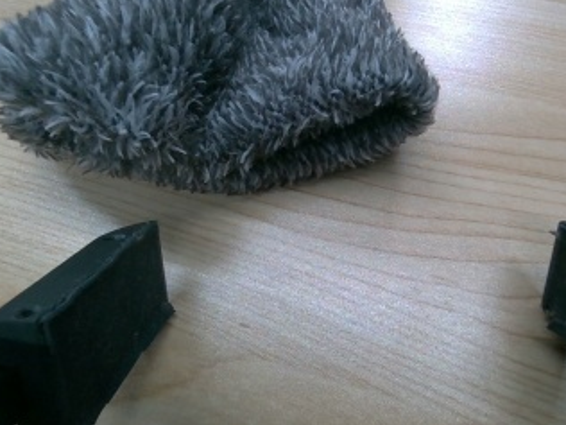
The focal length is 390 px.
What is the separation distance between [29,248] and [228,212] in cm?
5.4

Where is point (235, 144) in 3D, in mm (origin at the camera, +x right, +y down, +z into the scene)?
(-11, -16, 94)

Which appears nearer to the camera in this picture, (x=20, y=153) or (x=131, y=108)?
(x=131, y=108)

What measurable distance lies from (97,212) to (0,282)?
1.13 inches

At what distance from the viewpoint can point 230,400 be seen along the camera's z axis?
0.297ft

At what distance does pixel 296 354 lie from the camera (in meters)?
0.093

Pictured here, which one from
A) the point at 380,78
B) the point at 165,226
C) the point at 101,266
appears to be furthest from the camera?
the point at 165,226

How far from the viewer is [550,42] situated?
129mm

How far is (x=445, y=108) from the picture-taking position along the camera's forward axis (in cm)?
12.1

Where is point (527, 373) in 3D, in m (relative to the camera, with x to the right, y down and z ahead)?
(0.057, 0.038, 0.086)

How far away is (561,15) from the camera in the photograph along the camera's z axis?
0.441 ft

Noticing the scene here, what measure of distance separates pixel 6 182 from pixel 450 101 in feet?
0.451

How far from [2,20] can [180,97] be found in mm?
119

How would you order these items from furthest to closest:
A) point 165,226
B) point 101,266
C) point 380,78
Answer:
1. point 165,226
2. point 380,78
3. point 101,266

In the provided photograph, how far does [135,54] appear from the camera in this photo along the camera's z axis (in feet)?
0.257

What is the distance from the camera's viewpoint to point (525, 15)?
0.447 feet

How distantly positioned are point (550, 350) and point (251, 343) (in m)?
0.072

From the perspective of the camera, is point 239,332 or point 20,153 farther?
point 20,153

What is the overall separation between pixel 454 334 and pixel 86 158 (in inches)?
3.76

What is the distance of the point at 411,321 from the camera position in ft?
0.307

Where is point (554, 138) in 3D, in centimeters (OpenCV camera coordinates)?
(8.4, -2.3, 11.2)

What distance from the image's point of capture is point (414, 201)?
0.353 feet
